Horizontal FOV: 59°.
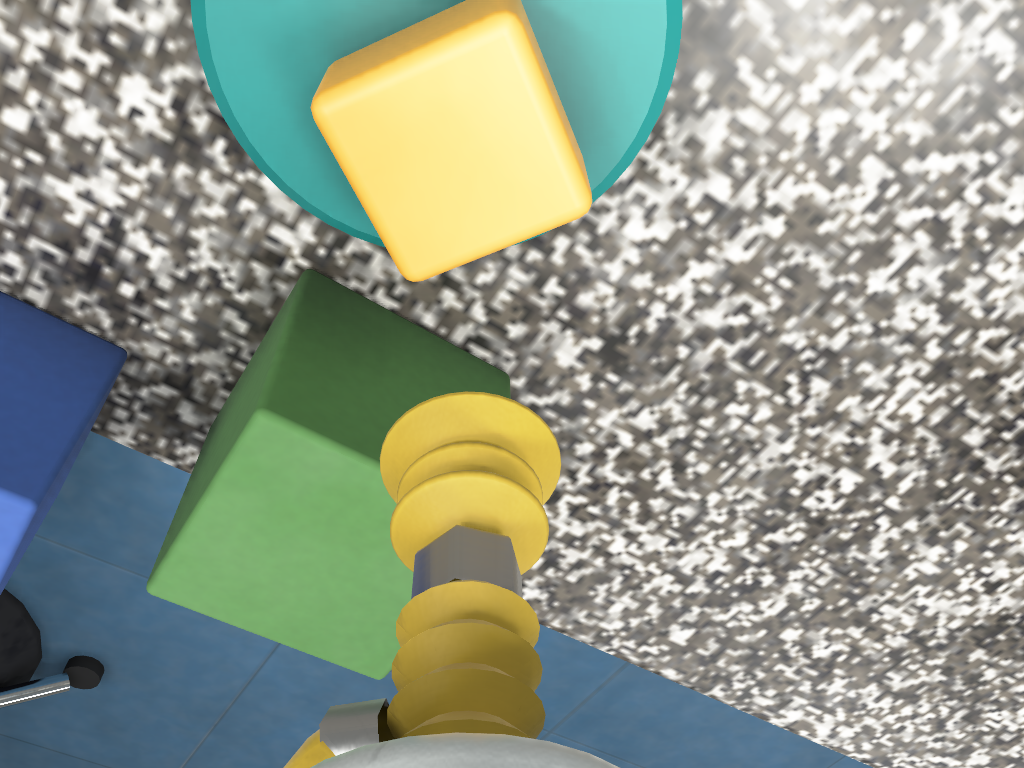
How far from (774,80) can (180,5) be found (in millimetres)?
189

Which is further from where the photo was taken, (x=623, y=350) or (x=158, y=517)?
(x=158, y=517)

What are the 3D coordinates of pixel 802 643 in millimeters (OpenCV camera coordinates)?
(148, 132, 458)

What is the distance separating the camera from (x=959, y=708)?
0.493 metres

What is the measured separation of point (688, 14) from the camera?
282 mm

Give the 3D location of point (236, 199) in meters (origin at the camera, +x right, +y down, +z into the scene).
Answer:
(-0.096, -0.064, 0.313)

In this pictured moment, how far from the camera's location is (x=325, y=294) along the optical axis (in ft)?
1.049

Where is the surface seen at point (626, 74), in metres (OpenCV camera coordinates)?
(0.031, -0.084, 0.243)

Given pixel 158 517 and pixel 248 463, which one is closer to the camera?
pixel 248 463

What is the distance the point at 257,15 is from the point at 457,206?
7.3 centimetres

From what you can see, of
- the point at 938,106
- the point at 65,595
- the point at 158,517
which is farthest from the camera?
the point at 65,595

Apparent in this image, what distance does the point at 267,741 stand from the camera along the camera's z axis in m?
1.883

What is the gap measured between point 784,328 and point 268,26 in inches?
8.54

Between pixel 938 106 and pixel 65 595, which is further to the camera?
pixel 65 595

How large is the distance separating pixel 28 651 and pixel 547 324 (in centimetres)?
166.9

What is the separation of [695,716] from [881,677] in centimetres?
150.5

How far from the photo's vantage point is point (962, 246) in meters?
0.331

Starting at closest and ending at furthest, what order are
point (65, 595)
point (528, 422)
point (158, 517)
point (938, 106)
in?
point (528, 422) → point (938, 106) → point (158, 517) → point (65, 595)

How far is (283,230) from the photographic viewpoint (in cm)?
32.0

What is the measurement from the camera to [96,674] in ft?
5.594

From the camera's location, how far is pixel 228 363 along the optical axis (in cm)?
35.2

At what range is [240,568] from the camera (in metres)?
0.290

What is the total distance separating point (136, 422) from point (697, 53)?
258 mm
